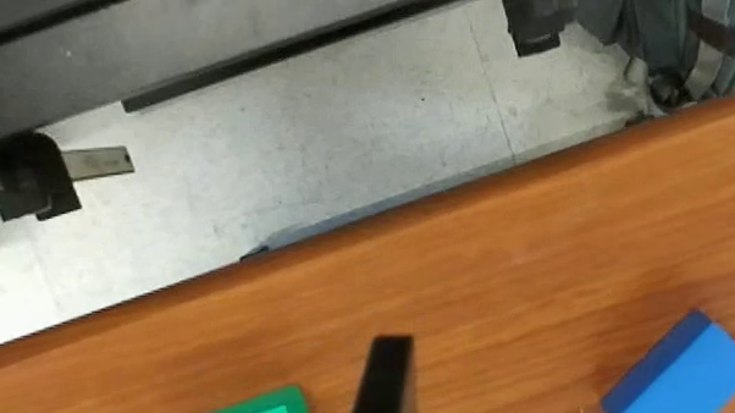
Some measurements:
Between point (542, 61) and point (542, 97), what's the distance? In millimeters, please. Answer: Approximately 42 mm
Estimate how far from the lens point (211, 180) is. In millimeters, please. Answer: Approximately 1132 mm
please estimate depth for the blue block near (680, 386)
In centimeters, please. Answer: Approximately 34.4 cm
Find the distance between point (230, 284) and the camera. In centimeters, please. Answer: Approximately 38.9 cm
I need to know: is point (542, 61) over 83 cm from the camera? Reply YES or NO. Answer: YES
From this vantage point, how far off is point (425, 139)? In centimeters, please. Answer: Approximately 109.1 cm
